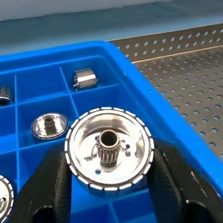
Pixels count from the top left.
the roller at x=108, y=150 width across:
37 mm
